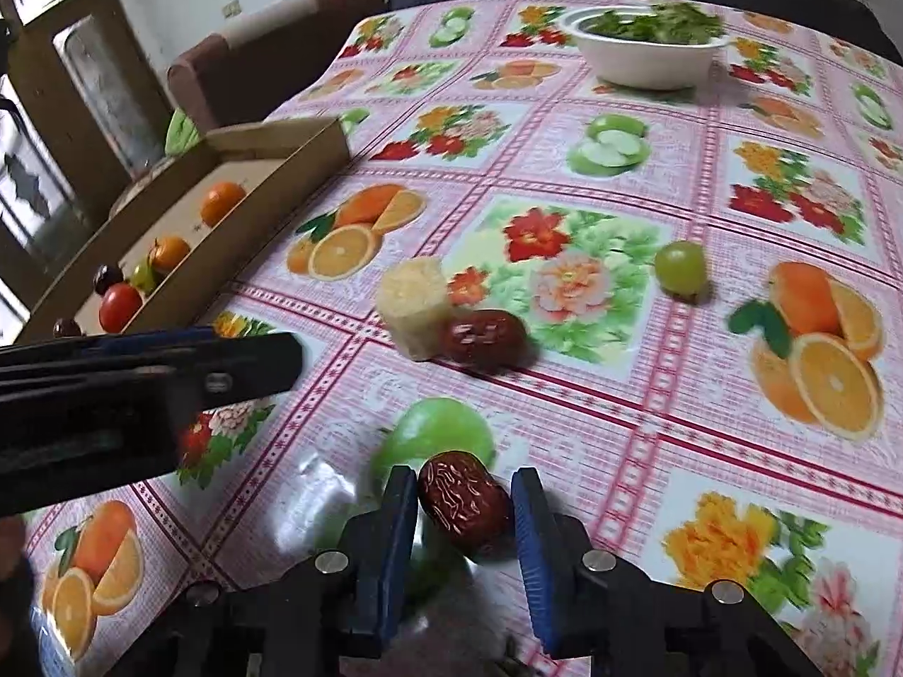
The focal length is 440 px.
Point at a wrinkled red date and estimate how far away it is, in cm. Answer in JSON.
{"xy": [464, 504], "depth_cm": 11.7}
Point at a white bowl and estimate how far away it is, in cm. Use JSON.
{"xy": [650, 61], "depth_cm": 24.5}
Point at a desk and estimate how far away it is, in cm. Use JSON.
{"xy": [662, 375], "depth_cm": 14.5}
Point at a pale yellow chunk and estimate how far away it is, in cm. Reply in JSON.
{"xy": [415, 304], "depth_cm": 15.8}
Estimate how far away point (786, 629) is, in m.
0.083
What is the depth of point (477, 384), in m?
0.160
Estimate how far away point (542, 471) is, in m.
0.135
